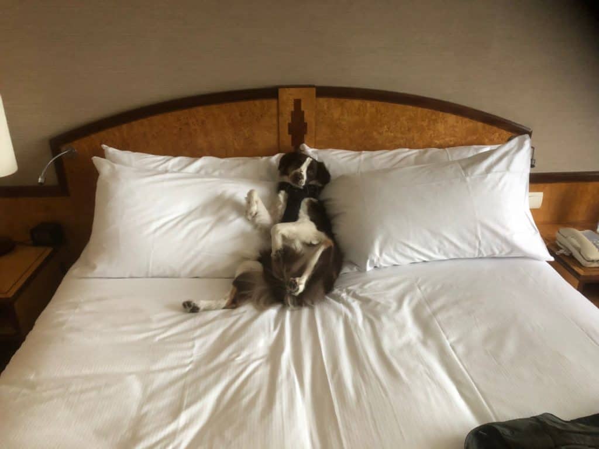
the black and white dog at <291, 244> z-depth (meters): 2.22
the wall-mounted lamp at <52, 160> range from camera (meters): 2.46
